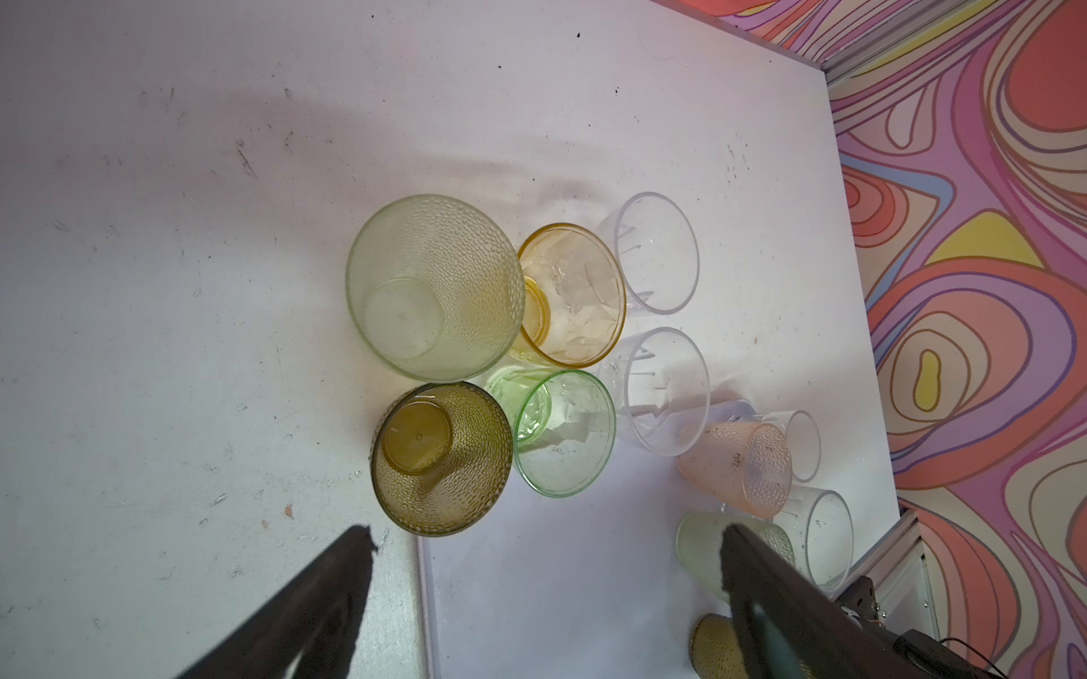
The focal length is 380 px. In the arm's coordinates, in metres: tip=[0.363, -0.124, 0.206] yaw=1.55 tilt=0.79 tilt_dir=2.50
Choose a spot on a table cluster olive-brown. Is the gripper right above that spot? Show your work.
Table cluster olive-brown: at (440, 459)
Going straight down, the gripper lands at: (403, 454)
Offset right in the picture ≈ 0.025 m
Offset up in the picture ≈ -0.004 m
Picture right, in the arm's axes = (cos(yaw), sin(yaw)) = (cos(1.55), sin(1.55)) = (0.021, 1.000)
Picture up, in the arm's axes = (-sin(yaw), cos(yaw)) = (-1.000, 0.021)
Move = offset right · picture right + offset up · picture up = 0.025 · (0.021, 1.000) + (-0.004) · (-1.000, 0.021) = (0.005, 0.025) m
Target = tip + move = (0.363, -0.124) + (0.005, 0.025) = (0.368, -0.099) m
Length of the move = √(0.005² + 0.025²) = 0.025 m
Lined up (within 0.02 m)? 0.025 ≥ 0.02, so no
